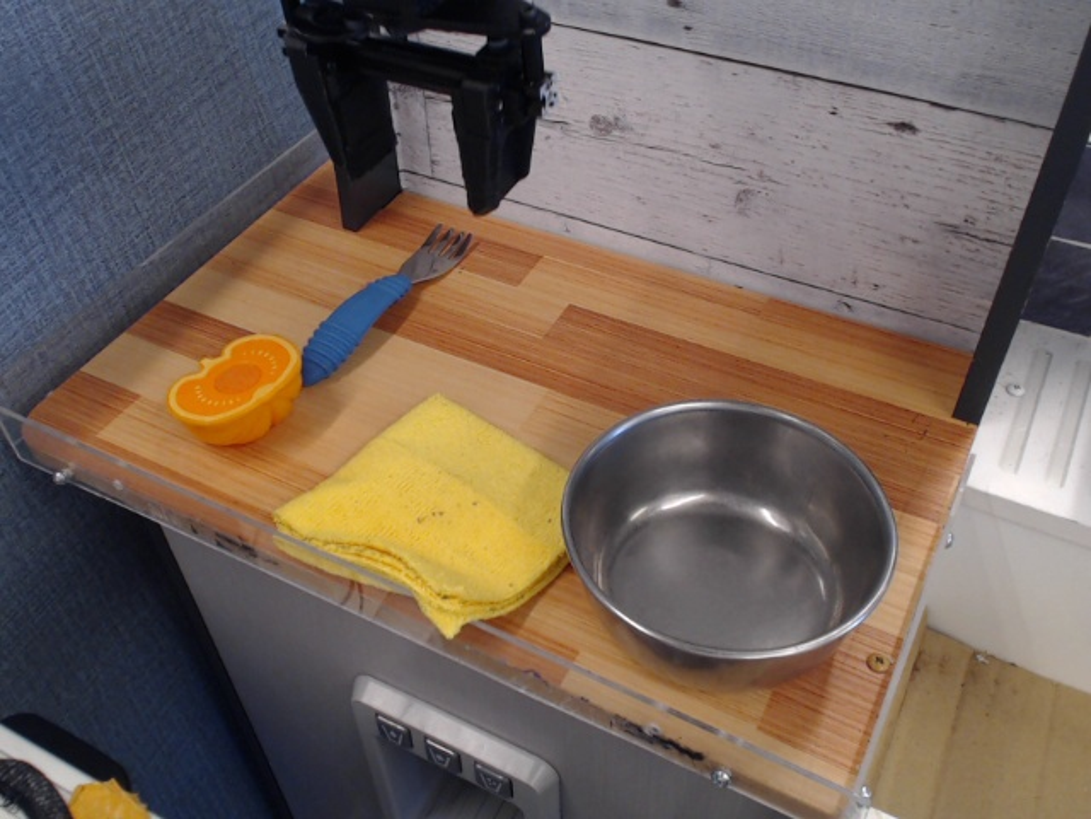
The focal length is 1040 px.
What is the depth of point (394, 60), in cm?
32.7
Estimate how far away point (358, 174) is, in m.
0.367
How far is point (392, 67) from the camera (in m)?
0.329
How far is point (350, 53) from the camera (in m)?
0.335
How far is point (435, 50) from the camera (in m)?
0.327
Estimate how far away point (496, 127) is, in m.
0.313
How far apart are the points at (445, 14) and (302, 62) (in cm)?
5.9
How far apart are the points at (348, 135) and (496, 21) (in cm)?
8.1
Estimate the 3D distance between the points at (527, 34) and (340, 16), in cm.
8.0
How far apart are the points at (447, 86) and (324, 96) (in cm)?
4.6
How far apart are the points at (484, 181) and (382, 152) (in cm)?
6.3
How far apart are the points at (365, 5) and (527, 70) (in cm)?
5.3
